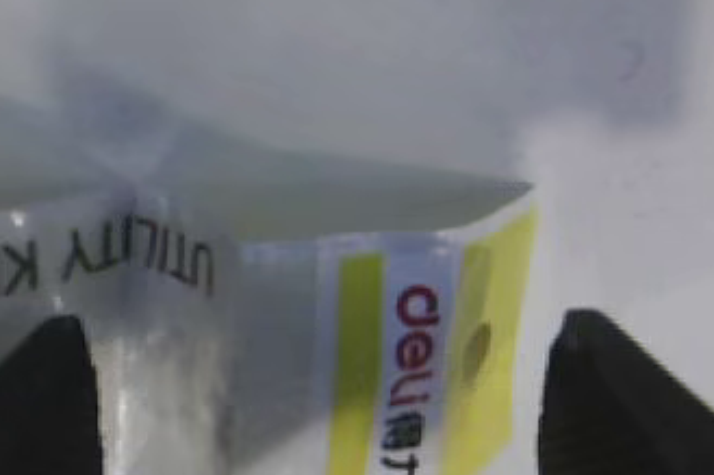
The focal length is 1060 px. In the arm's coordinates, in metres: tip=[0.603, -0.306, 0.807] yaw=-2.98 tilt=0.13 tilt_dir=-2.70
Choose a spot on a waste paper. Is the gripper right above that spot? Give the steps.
Waste paper: pixel (278, 293)
Spot straight below the gripper: (315, 344)
Offset right in the image: about -0.004 m
Offset up in the image: about 0.010 m
Image right, in the arm's axes = (cos(yaw), sin(yaw)) = (cos(-2.98), sin(-2.98)) = (-0.987, -0.161)
Image up, in the arm's axes = (-sin(yaw), cos(yaw)) = (0.161, -0.987)
Move = offset right * image right + offset up * image up = -0.004 * (-0.987, -0.161) + 0.010 * (0.161, -0.987) = (0.006, -0.009) m
Target = tip + move = (0.603, -0.306) + (0.006, -0.009) = (0.609, -0.315) m
Distance to move = sqrt(0.006^2 + (-0.009)^2) = 0.011 m
Lined up (within 0.02 m)? 0.011 < 0.02, so yes
